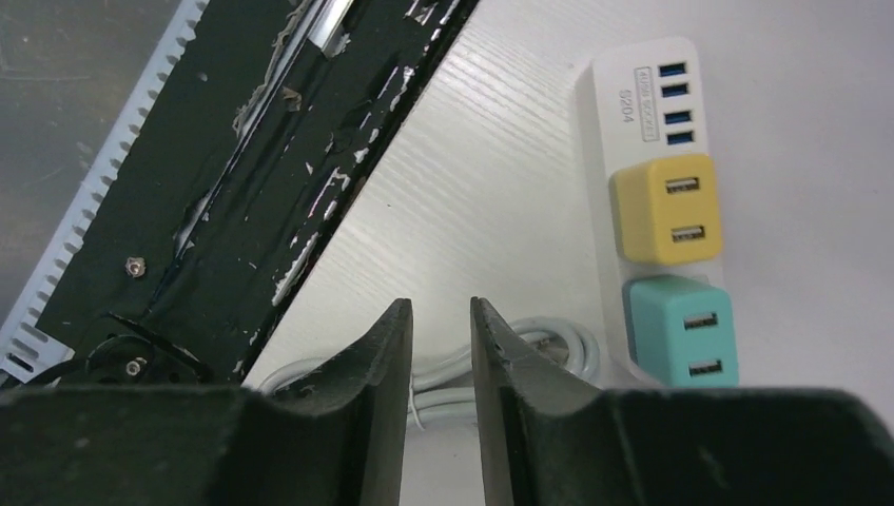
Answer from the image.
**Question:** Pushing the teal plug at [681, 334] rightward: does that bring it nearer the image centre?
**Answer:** No.

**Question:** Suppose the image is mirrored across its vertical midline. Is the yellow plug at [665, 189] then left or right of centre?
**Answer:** Left.

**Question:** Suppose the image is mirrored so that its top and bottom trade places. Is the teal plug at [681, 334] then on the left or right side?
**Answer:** Right.

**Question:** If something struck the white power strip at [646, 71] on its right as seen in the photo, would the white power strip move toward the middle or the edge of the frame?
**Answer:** The middle.

